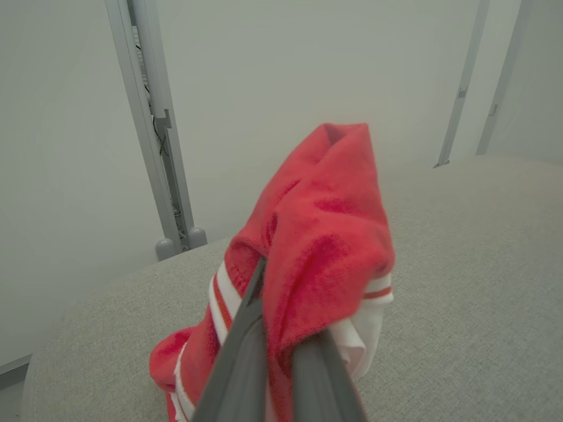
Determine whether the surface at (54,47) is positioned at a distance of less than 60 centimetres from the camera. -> yes
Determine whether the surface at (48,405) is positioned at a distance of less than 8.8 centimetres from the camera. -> no
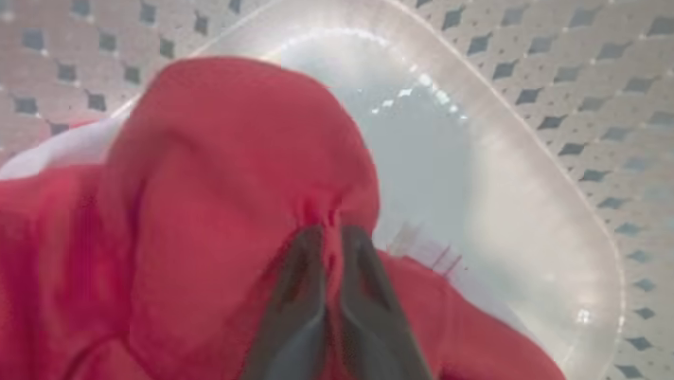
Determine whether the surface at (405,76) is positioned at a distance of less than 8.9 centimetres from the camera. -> no
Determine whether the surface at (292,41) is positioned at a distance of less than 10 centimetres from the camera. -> no
